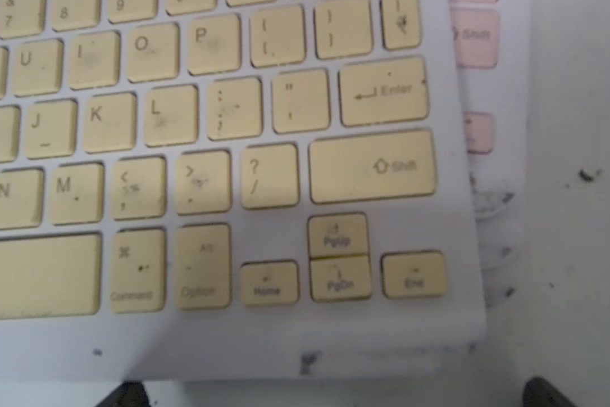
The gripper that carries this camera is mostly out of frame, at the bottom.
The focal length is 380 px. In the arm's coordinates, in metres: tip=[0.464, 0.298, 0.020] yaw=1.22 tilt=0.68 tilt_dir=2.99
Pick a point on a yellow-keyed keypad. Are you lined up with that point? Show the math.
Yellow-keyed keypad: at (146, 112)
Where the gripper would land, going straight down: (339, 389)
Offset right in the image ≈ -0.051 m
Offset up in the image ≈ 0.069 m
Image right, in the arm's axes = (cos(yaw), sin(yaw)) = (cos(1.22), sin(1.22)) = (0.344, 0.939)
Image up, in the arm's axes = (-sin(yaw), cos(yaw)) = (-0.939, 0.344)
Move = offset right × image right + offset up × image up = -0.051 × (0.344, 0.939) + 0.069 × (-0.939, 0.344) = (-0.082, -0.024) m
Target = tip + move = (0.464, 0.298) + (-0.082, -0.024) = (0.382, 0.274) m
Length of the move = √((-0.082)² + (-0.024)²) = 0.085 m
Lined up (within 0.02 m)? 0.085 ≥ 0.02, so no
